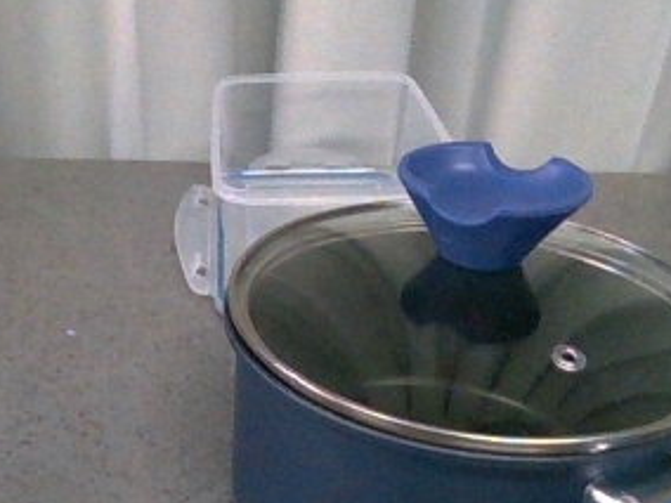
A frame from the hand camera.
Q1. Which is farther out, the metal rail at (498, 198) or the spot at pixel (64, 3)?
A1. Not found.

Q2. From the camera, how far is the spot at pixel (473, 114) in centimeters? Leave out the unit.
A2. 74.3

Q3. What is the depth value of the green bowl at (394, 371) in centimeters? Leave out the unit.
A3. Not in this picture.

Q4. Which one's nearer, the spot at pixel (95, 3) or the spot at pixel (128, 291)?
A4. spot at pixel (128, 291)

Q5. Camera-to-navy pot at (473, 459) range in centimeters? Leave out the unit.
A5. 26.6

